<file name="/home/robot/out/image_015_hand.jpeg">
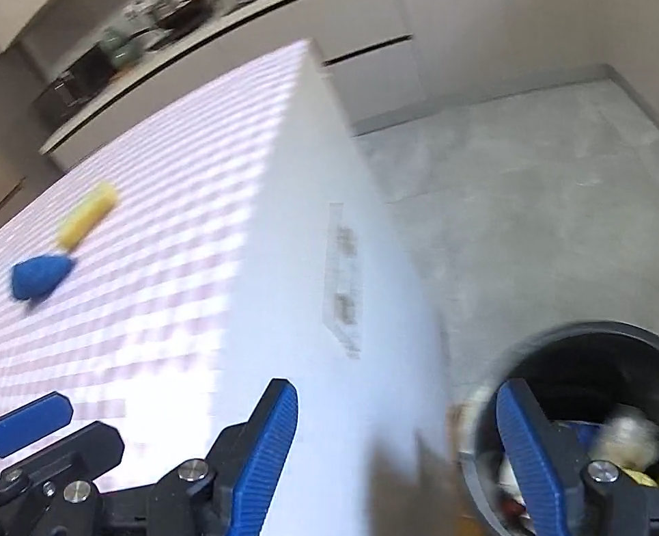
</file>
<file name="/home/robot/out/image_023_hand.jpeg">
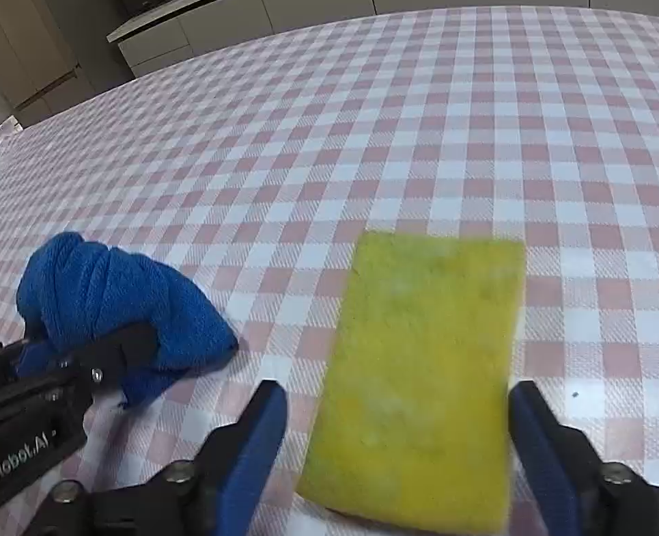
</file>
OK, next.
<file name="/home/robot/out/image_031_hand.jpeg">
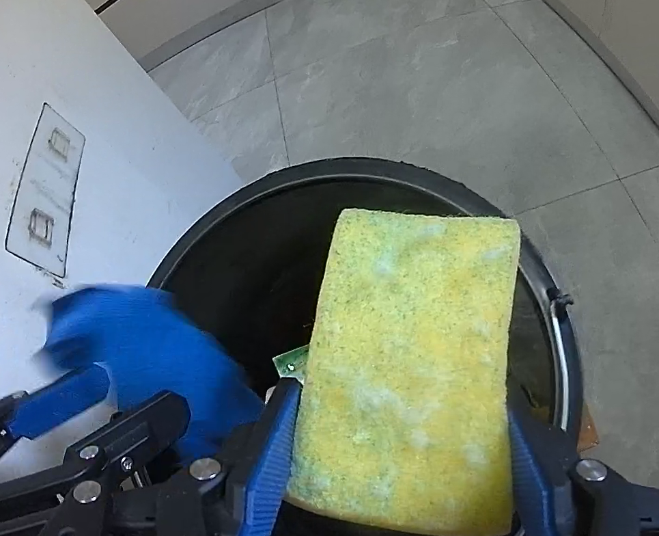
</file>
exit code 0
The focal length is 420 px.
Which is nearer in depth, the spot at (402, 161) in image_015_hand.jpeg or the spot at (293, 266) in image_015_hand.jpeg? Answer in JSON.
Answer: {"answer": "spot at (293, 266) in image_015_hand.jpeg"}
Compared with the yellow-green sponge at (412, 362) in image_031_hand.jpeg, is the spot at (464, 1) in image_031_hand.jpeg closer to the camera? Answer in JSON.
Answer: {"answer": false}
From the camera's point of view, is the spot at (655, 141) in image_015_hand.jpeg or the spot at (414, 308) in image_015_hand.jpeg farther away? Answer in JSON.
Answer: {"answer": "spot at (655, 141) in image_015_hand.jpeg"}
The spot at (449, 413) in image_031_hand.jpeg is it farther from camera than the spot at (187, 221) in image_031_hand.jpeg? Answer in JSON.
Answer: {"answer": false}
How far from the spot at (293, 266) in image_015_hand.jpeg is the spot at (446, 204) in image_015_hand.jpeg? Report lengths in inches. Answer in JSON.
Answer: {"answer_in": 46.0}
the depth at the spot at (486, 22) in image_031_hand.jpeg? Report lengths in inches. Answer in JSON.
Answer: {"answer_in": 43.8}
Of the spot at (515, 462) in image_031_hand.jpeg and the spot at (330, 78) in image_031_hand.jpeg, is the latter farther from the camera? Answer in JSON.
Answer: {"answer": true}
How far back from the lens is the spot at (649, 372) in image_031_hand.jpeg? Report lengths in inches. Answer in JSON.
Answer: {"answer_in": 25.3}
